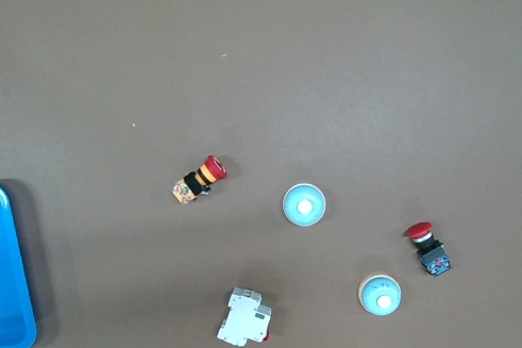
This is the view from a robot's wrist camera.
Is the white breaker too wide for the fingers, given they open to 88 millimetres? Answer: no
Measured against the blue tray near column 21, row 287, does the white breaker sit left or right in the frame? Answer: right
